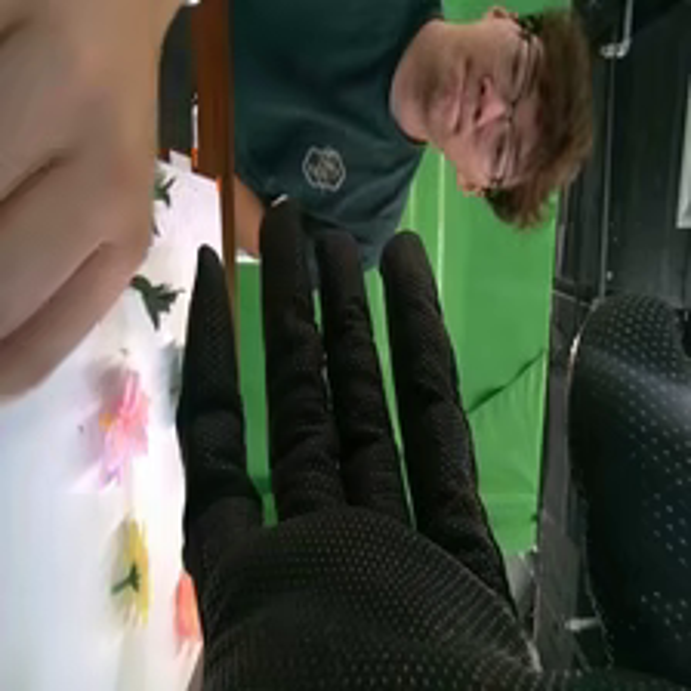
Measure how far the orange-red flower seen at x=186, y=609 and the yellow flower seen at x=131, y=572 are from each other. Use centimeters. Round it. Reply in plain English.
Best guess: 9 cm.
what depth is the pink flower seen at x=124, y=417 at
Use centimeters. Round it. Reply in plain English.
Maybe 25 cm.
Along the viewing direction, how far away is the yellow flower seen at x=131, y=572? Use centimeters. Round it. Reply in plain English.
It's roughly 26 cm from the lens.
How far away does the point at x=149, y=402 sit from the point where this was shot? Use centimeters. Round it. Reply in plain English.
Somewhere near 28 cm.
